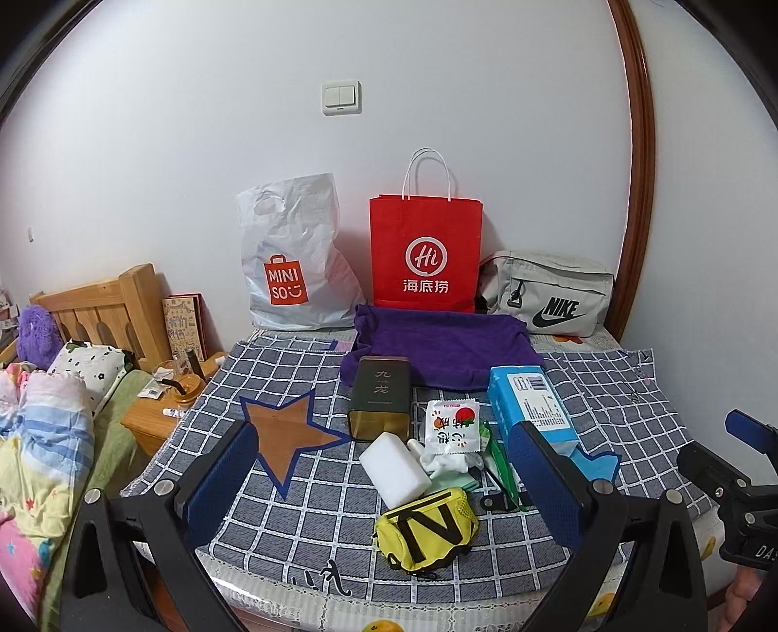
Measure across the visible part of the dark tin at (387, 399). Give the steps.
Real span ≈ 7.8 cm
Opposite edges: (350, 398), (411, 400)
Apparent span = sqrt((411 - 350)^2 + (400 - 398)^2) = 61 px
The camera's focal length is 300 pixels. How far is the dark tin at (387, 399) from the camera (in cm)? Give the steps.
Distance from the camera = focal length * real span / apparent span = 300 * 7.8 / 61 = 38.4 cm
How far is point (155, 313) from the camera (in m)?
0.757
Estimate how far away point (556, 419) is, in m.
0.336
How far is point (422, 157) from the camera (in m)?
0.589
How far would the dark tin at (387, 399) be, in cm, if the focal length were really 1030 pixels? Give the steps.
Distance from the camera = focal length * real span / apparent span = 1030 * 7.8 / 61 = 131.7 cm
